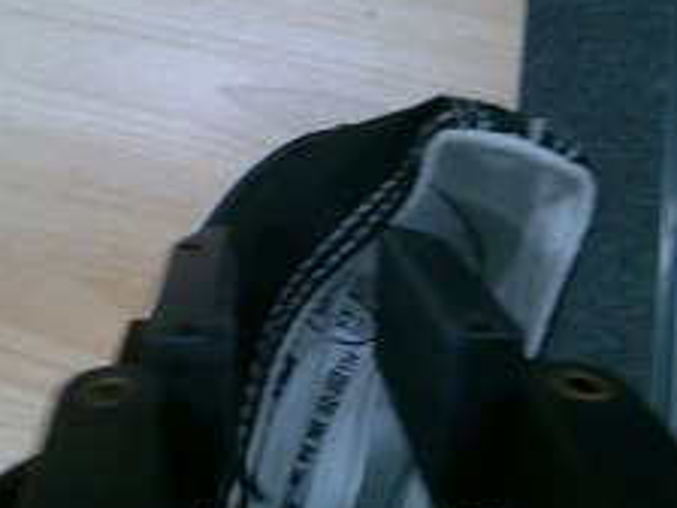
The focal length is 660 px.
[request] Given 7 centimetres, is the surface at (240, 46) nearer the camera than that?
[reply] no
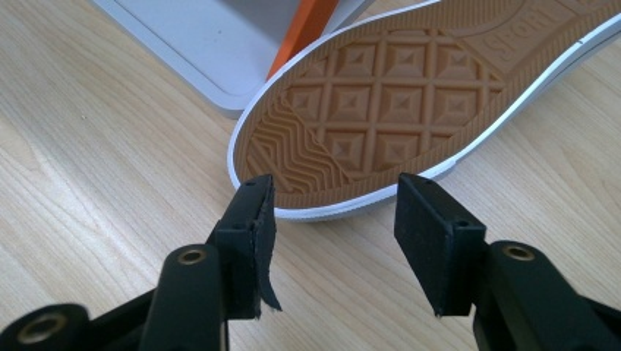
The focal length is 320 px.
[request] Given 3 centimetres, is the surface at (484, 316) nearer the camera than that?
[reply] no
